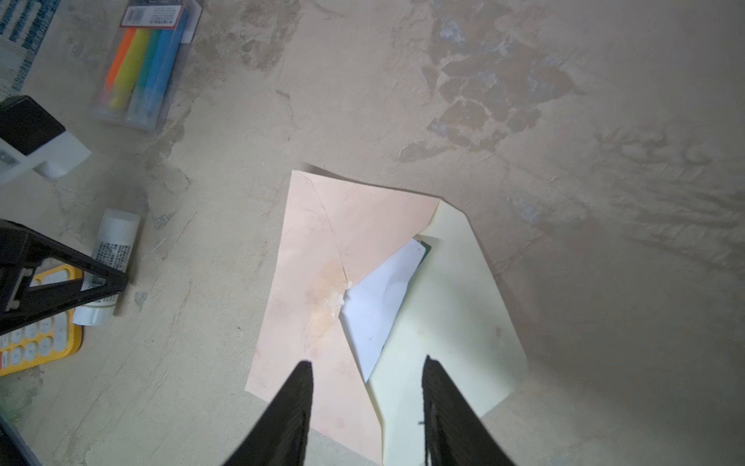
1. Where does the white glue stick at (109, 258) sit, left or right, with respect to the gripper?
Left.
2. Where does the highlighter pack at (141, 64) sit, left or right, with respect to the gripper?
Left.
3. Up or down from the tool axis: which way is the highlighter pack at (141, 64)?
Up.
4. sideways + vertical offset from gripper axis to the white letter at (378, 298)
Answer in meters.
Right 0.009 meters, down 0.030 meters.
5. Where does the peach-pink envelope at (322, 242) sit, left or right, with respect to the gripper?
Left.
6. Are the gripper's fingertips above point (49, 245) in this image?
No.
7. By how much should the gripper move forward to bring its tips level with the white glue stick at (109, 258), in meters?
0.146 meters.
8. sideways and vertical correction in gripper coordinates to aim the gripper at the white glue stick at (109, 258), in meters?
Left 0.237 meters, down 0.044 meters.
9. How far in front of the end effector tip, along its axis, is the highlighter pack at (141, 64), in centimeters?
25.8 centimeters.
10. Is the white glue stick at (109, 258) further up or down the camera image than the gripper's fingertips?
Up.
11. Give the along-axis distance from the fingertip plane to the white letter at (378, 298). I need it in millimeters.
76 millimeters.
